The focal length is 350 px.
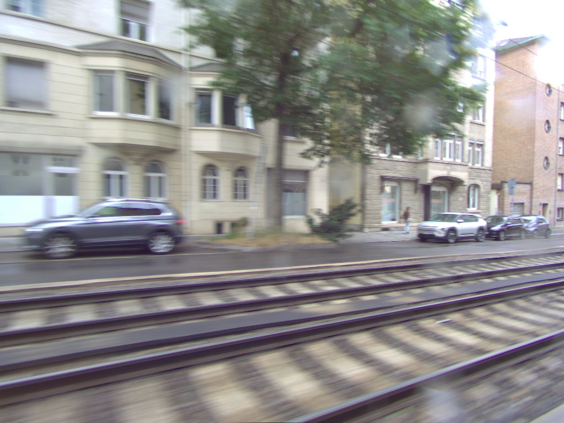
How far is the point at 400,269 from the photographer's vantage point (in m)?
9.34

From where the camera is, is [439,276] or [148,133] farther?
[148,133]

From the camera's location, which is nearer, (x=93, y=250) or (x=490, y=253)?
(x=93, y=250)

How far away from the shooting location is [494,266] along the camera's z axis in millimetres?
10678

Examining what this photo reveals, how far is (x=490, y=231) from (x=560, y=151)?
22537mm

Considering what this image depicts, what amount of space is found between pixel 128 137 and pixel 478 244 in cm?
1642

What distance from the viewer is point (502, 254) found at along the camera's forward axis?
40.4 feet

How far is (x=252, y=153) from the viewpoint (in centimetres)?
1722

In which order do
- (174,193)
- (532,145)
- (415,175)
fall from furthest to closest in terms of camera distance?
(532,145), (415,175), (174,193)

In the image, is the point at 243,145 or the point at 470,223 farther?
the point at 470,223

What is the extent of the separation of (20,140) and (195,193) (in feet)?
22.0

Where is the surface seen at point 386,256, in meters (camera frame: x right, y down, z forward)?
(3.09, 1.29, 10.35)

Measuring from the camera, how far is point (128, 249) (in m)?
11.2

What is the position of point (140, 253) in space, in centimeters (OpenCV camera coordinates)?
(-434, 123, 1056)

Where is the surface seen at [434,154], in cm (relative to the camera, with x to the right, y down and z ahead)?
(1036, -374, 2389)

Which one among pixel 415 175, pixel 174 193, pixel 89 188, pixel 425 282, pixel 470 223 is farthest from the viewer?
pixel 415 175

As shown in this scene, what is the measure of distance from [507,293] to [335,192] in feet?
58.0

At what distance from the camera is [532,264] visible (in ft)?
33.2

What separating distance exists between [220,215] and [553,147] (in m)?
35.3

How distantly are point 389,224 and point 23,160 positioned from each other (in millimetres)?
20536

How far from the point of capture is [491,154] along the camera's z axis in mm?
35153

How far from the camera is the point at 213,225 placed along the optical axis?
1664 cm

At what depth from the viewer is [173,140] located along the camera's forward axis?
15224 millimetres
